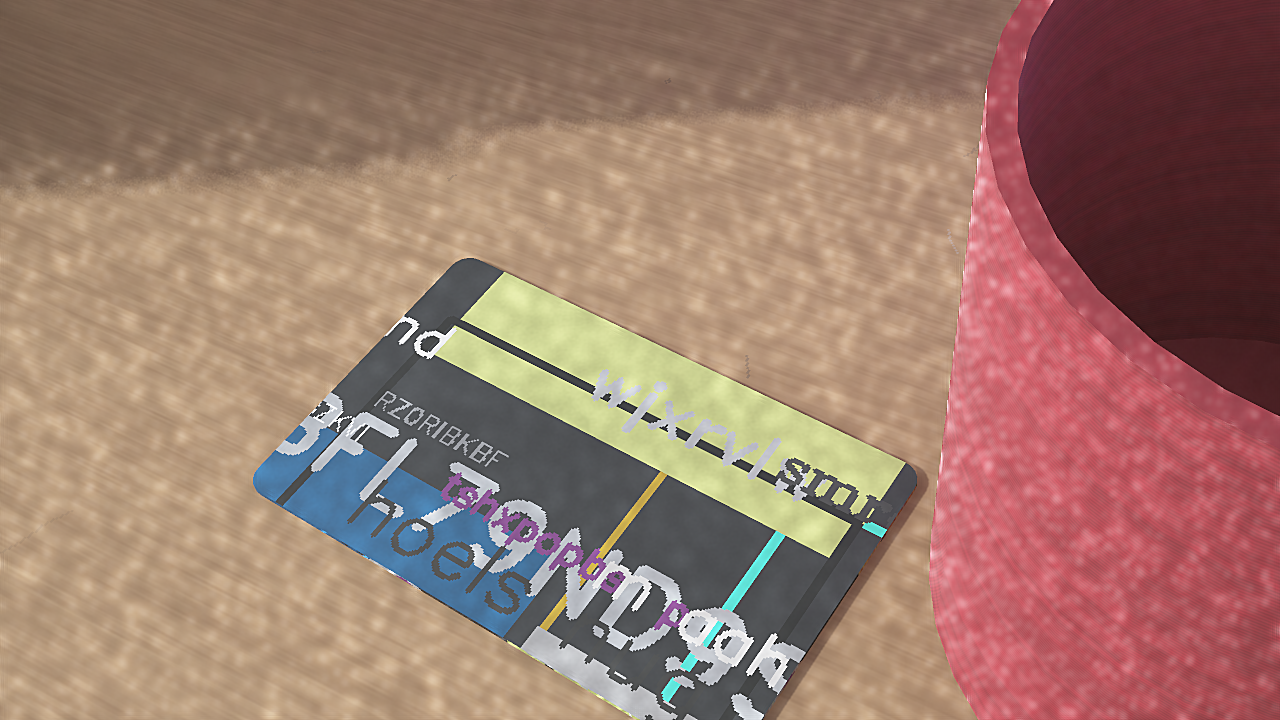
**Question:** Is it pixel (569, 604) or pixel (66, 144) that's farther from the camera? Answer in a sentence.
**Answer:** Depth comparison of pixel (569, 604) and pixel (66, 144): the farther is pixel (66, 144).

**Question:** Which is nearest the camera out of pixel (1078, 644) and pixel (751, 373)? Answer in a sentence.
**Answer:** Between pixel (1078, 644) and pixel (751, 373), the one that comes first in depth is pixel (1078, 644).

**Question:** Depth of the card seen at (591, 497) from the viewer? Answer in a sentence.
**Answer:** The camera is separated from the card seen at (591, 497) by 22.5 centimetres.

**Question:** Order pixel (187, 102) and pixel (1143, 51) by distance to the camera: which is closest? Answer in a sentence.
**Answer:** Checking pixel (187, 102) against pixel (1143, 51), the one with less depth is pixel (1143, 51).

**Question:** Need depth of pixel (382, 378) from the camera. Answer in a sentence.
**Answer:** Looking through the camera, pixel (382, 378) is about 24.2 centimetres away.

